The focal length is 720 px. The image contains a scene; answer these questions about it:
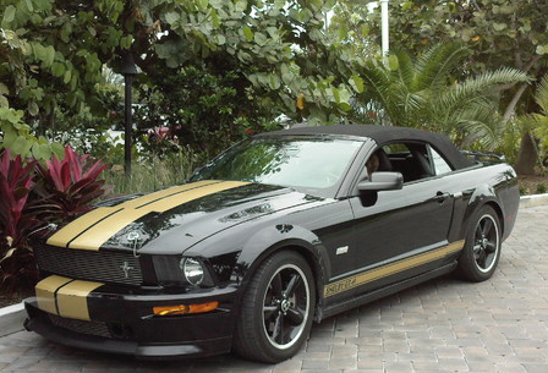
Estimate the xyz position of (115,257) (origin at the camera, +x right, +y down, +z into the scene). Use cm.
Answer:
(-93, 42, 430)

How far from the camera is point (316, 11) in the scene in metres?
9.18

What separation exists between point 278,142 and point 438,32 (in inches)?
367

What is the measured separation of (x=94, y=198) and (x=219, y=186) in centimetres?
154

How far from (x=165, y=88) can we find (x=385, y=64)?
10.8 feet

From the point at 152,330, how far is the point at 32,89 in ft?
14.0

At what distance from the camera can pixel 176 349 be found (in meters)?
4.20

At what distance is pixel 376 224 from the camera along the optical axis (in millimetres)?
5260

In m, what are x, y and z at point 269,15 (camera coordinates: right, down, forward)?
(-0.05, -2.17, 9.02)

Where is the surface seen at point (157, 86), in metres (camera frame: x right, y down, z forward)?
(-1.71, -1.48, 10.59)

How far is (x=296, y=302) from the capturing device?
470cm

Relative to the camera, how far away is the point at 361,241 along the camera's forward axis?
5129mm

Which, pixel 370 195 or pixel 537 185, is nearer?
pixel 370 195

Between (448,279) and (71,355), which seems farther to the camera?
(448,279)

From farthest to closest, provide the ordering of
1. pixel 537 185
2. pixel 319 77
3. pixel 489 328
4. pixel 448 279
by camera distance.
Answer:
1. pixel 537 185
2. pixel 319 77
3. pixel 448 279
4. pixel 489 328

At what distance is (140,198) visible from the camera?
17.1 feet

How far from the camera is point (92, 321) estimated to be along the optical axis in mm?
4287

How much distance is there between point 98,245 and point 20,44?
2.42 meters

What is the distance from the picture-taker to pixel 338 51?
947 cm

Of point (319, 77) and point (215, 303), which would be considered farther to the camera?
point (319, 77)

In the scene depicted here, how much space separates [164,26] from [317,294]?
195 inches

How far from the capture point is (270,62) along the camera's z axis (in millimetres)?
8746

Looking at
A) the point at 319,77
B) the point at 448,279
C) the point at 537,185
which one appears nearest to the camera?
the point at 448,279
